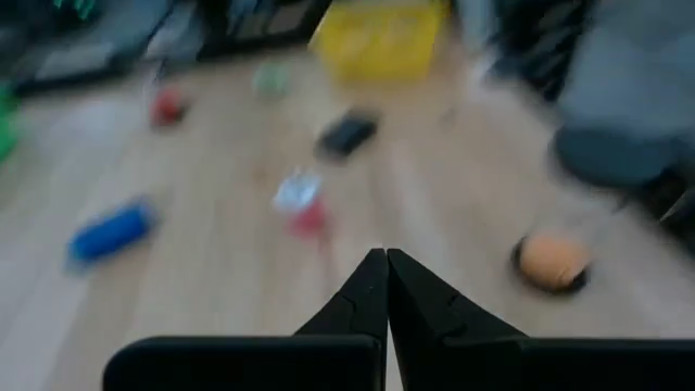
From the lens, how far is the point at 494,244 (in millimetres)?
249

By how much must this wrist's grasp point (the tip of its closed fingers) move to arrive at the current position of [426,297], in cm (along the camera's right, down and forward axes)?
(0.6, 0.1, -3.6)

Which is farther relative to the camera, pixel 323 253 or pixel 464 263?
pixel 323 253

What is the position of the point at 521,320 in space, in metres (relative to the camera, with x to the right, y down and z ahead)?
(0.102, 0.073, 0.208)

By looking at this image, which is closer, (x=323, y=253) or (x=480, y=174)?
(x=323, y=253)

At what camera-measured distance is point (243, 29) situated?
1.818ft

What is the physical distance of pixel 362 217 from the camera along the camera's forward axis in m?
0.285

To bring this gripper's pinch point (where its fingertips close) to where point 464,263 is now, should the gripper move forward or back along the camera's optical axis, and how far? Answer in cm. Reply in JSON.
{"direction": "forward", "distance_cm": 13.2}

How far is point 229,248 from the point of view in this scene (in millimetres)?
282

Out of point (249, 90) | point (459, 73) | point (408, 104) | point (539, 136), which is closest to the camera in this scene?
point (539, 136)

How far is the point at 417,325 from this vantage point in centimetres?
7.1

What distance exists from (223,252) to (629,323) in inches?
10.79

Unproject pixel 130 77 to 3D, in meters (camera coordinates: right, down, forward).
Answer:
(-0.349, -0.193, 0.555)

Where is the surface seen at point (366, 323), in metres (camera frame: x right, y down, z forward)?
(0.003, 0.022, 0.062)

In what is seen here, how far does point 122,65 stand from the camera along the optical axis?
0.560 metres

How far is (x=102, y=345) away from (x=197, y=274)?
0.241 ft

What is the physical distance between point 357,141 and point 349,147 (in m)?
0.012

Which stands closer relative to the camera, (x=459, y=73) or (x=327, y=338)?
(x=327, y=338)

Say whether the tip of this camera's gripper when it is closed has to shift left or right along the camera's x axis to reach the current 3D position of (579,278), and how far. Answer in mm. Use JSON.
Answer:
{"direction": "right", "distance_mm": 131}

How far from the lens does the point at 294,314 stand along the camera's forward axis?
0.764ft

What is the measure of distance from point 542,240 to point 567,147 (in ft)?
0.414

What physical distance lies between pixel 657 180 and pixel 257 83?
17.47 inches

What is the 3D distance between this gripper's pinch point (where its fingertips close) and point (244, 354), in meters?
0.077

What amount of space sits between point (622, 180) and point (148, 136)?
483 millimetres

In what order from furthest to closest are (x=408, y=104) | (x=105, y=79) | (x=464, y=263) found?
(x=105, y=79) → (x=408, y=104) → (x=464, y=263)

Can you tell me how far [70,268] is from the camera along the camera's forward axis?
0.952 feet

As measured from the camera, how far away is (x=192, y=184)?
1.139 ft
